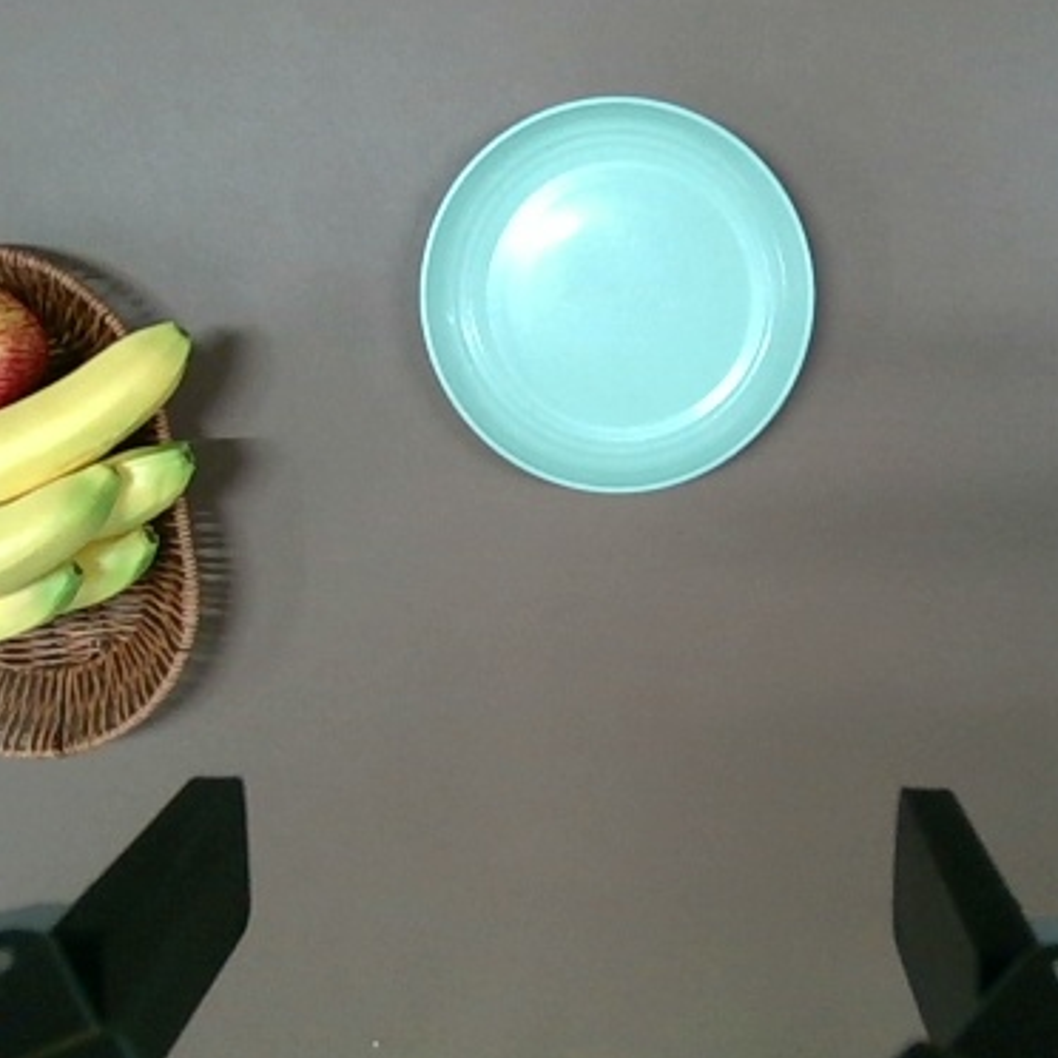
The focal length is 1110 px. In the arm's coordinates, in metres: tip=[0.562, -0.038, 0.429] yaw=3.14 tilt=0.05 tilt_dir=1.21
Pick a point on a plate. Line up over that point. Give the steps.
Plate: pixel (618, 294)
Going straight down, the gripper lands at: (639, 441)
Offset right in the image ≈ -0.009 m
Offset up in the image ≈ 0.077 m
Image right, in the arm's axes = (cos(yaw), sin(yaw)) = (cos(3.14), sin(3.14)) = (-1.000, 0.002)
Image up, in the arm's axes = (-sin(yaw), cos(yaw)) = (-0.002, -1.000)
Move = offset right × image right + offset up × image up = -0.009 × (-1.000, 0.002) + 0.077 × (-0.002, -1.000) = (0.009, -0.077) m
Goal = tip + move = (0.562, -0.038) + (0.009, -0.077) = (0.571, -0.115) m
Distance to move = √(0.009² + (-0.077)²) = 0.078 m
Lined up before the move (within 0.02 m)? 0.078 ≥ 0.02, so no
